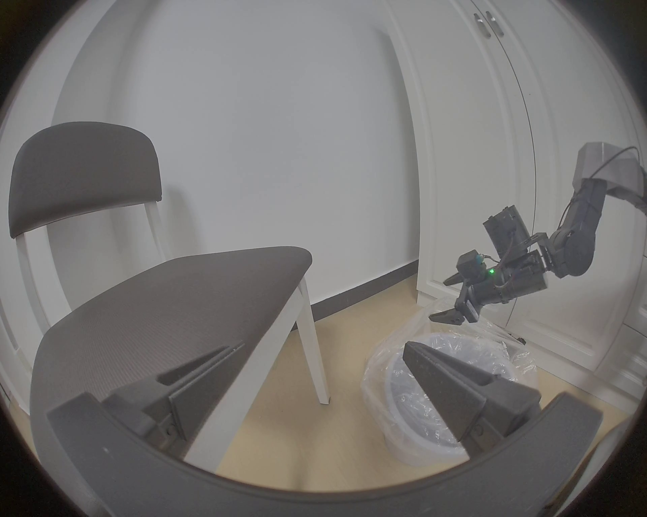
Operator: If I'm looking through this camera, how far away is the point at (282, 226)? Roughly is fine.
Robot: 60 centimeters
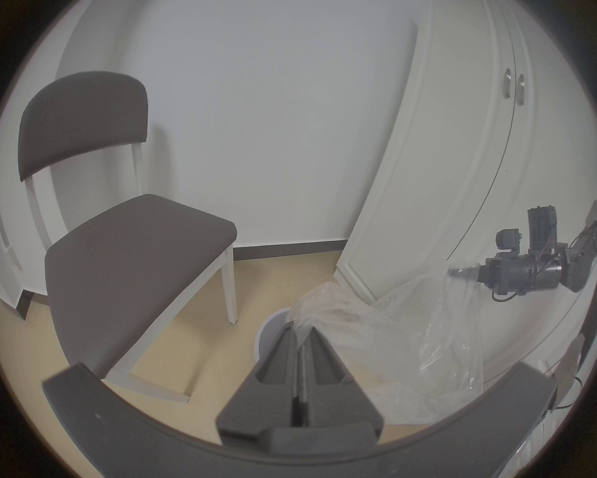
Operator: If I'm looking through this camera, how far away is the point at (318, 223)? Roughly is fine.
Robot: 92 centimeters
